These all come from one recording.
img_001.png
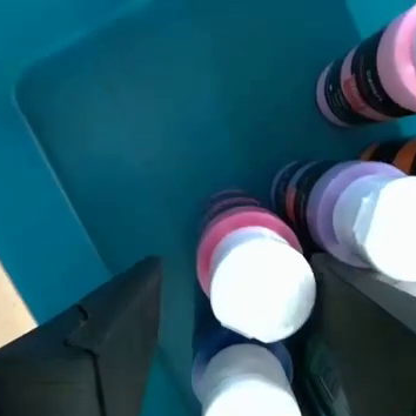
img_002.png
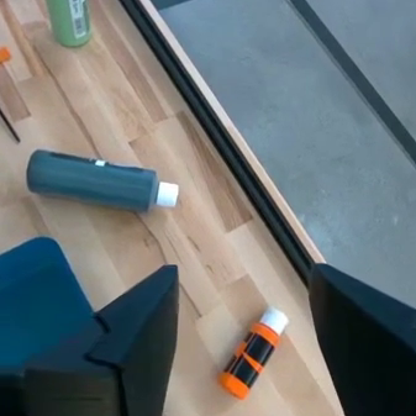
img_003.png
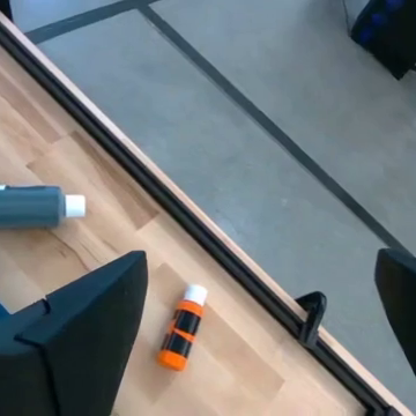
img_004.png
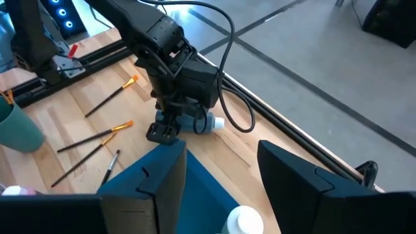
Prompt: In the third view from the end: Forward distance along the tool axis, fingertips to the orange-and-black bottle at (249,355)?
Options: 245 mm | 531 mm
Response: 245 mm

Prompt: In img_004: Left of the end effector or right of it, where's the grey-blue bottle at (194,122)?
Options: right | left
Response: left

